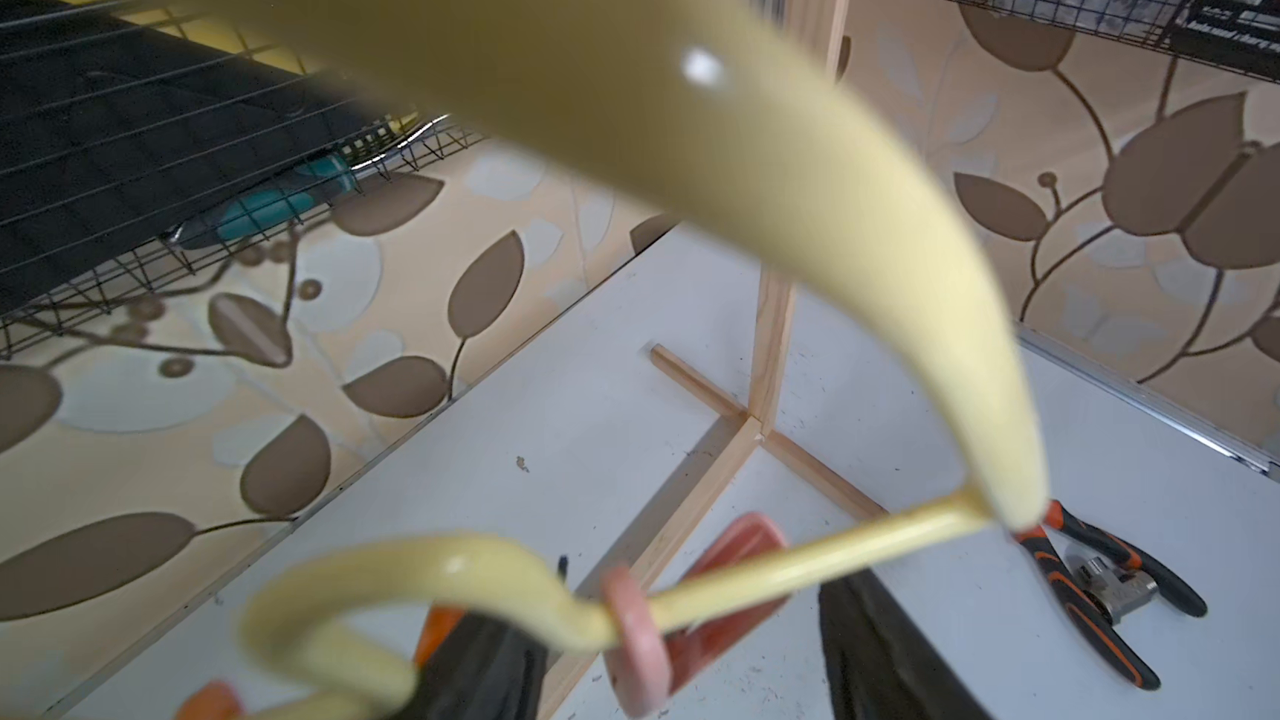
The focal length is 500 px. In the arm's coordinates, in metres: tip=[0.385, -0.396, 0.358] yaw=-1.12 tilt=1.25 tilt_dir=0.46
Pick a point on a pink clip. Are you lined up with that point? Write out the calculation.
Pink clip: pixel (655, 663)
Spot straight below the gripper: (687, 579)
Error right in the picture ≈ -0.004 m
Error up in the picture ≈ -0.016 m
Picture right, in the arm's axes = (cos(yaw), sin(yaw)) = (cos(-1.12), sin(-1.12)) = (0.436, -0.900)
Picture up, in the arm's axes = (-sin(yaw), cos(yaw)) = (0.900, 0.436)
Move = error right * picture right + error up * picture up = -0.004 * (0.436, -0.900) + (-0.016) * (0.900, 0.436) = (-0.016, -0.003) m
Target = tip + move = (0.385, -0.396) + (-0.016, -0.003) = (0.369, -0.399) m
Distance to move = sqrt((-0.016)^2 + (-0.003)^2) = 0.016 m
Lined up (within 0.02 m)? 0.016 < 0.02, so yes
